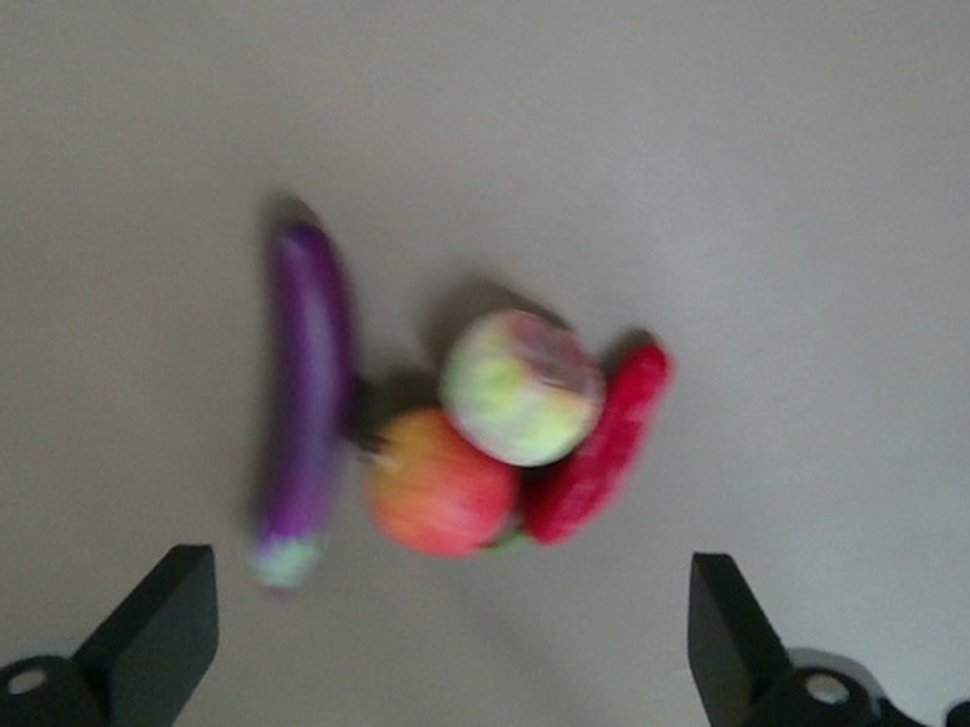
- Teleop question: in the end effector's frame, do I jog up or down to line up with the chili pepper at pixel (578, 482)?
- down
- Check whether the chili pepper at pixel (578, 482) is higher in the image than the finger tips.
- yes
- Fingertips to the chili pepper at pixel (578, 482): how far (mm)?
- 268 millimetres
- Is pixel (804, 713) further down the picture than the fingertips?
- yes
